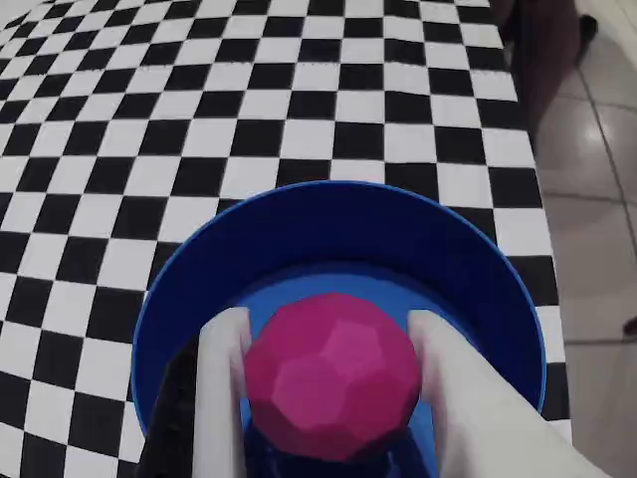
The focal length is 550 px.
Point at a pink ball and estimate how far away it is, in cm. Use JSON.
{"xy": [332, 368], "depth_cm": 9.4}
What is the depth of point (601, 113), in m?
1.010
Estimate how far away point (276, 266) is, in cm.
17.6
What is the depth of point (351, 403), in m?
0.092
